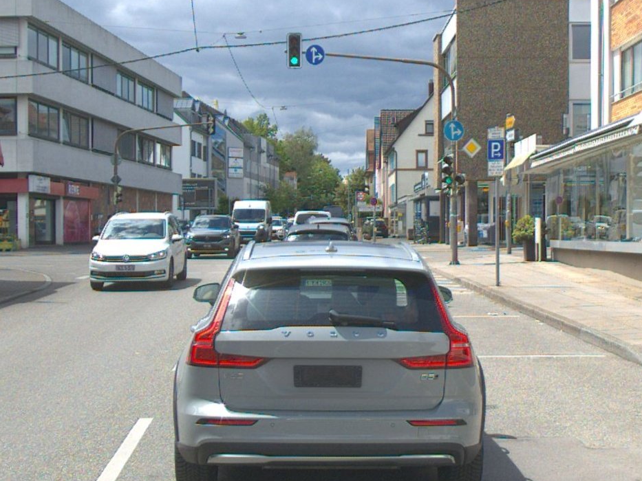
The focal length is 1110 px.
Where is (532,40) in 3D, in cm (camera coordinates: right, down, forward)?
(959, -867, 5018)

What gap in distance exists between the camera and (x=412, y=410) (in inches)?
230

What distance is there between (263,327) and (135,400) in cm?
479

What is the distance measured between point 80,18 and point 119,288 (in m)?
39.3

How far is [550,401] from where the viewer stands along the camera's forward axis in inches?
398

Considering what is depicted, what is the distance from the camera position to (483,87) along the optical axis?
50.2m

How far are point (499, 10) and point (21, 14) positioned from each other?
22.9 meters

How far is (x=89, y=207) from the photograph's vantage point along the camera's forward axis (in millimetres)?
65013

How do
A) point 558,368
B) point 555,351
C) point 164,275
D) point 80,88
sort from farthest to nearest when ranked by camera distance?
point 80,88 > point 164,275 > point 555,351 > point 558,368

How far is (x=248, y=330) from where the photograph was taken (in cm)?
582

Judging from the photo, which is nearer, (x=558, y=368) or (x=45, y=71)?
(x=558, y=368)

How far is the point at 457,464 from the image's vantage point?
5844mm

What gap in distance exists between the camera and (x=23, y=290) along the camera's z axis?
24.5 m

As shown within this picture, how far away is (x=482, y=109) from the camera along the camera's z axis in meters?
50.2

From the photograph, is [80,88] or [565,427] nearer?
[565,427]

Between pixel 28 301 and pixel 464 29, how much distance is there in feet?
105

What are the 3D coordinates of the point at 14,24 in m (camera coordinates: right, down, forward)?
(-15.04, -10.10, 54.78)

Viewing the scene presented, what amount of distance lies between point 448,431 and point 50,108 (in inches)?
2178

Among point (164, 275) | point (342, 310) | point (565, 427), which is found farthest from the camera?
point (164, 275)

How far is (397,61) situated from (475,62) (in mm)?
17905

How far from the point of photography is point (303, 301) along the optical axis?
6.91m

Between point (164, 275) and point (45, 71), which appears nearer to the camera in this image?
point (164, 275)

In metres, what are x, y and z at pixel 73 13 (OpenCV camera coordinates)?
(-13.35, -11.70, 60.24)
